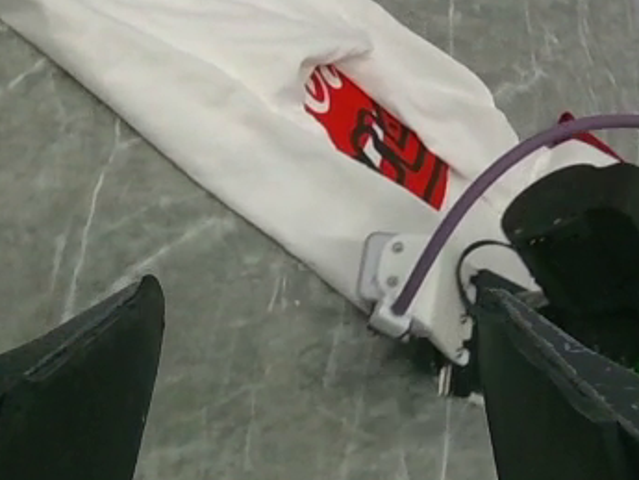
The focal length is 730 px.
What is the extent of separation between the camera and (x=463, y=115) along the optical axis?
64.7 centimetres

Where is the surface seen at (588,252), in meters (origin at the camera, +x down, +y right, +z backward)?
(0.006, 0.127, -0.337)

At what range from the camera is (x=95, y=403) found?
0.114 meters

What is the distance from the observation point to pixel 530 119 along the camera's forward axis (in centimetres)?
72.2

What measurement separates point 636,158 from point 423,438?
47.1 cm

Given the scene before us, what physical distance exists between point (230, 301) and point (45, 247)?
0.386ft

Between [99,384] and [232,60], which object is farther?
[232,60]

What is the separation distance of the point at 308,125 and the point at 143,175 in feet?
0.459

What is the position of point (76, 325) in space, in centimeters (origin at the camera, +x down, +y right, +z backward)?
(1.4, -3.9, -12.0)

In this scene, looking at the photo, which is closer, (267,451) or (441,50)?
(267,451)

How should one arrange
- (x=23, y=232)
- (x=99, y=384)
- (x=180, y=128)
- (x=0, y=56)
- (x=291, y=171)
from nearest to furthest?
(x=99, y=384) < (x=23, y=232) < (x=0, y=56) < (x=180, y=128) < (x=291, y=171)

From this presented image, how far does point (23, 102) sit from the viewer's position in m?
0.441

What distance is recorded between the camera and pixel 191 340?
0.449 m

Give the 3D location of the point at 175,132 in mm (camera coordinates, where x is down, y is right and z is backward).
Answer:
(-71, -95, -483)

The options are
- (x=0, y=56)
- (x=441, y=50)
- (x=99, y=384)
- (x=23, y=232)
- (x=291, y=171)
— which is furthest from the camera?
(x=441, y=50)

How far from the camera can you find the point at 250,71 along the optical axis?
53.8cm

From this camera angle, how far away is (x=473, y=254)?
1.427ft

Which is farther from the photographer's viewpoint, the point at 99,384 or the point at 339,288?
the point at 339,288

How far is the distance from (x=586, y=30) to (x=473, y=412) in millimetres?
525

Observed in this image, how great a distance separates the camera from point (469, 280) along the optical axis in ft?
1.414

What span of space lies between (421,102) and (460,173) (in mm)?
70

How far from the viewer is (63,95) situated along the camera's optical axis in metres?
0.457

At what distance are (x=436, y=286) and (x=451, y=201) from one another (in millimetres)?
213
